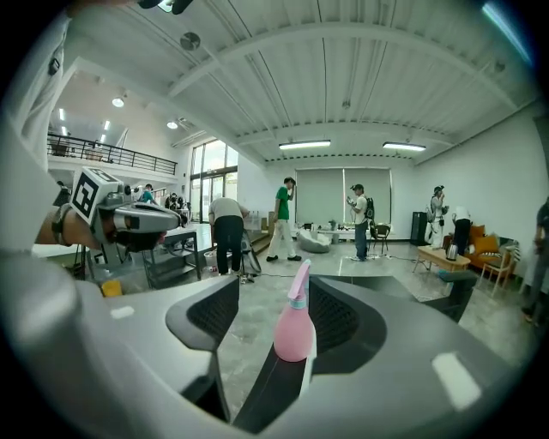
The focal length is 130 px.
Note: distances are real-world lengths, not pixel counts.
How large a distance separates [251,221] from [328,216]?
2.818m

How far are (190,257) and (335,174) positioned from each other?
4896 millimetres

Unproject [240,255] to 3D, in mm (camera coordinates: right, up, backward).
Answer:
(-515, -606, -1908)

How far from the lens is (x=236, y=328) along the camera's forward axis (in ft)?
3.135

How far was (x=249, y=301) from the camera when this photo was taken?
1377 mm

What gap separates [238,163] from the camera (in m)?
5.372

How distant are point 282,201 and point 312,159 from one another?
113.35 inches

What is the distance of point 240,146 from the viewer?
10.632 feet

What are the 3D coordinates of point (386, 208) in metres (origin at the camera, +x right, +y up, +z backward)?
(3.966, 0.270, -3.754)

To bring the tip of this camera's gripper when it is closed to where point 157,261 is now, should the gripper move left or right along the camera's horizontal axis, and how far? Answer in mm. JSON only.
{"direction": "left", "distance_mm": 1585}

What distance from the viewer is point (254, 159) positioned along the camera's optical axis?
4118 mm

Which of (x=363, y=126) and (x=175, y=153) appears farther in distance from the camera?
(x=175, y=153)

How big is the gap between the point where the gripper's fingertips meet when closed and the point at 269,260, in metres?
2.641

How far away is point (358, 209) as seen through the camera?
234.5cm

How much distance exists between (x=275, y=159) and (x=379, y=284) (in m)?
5.024

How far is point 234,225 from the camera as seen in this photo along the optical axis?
5.838 feet

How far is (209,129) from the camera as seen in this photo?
7.301 feet

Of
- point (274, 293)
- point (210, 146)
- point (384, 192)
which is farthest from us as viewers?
point (210, 146)

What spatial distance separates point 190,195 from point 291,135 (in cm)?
681.1

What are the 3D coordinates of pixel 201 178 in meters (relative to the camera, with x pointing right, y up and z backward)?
(-4.040, 2.085, -6.490)

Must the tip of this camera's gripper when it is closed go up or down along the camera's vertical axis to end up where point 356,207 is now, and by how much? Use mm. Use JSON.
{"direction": "up", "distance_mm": 223}

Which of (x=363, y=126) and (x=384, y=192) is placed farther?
(x=384, y=192)

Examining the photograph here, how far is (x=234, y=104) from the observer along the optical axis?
1.853 metres

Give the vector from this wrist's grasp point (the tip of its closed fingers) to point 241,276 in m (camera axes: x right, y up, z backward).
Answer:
(-0.506, -0.889, -1.789)

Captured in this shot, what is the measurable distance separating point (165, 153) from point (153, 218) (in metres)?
9.495

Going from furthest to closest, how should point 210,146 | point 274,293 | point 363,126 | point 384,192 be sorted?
point 210,146
point 384,192
point 363,126
point 274,293

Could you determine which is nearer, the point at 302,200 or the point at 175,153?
the point at 302,200
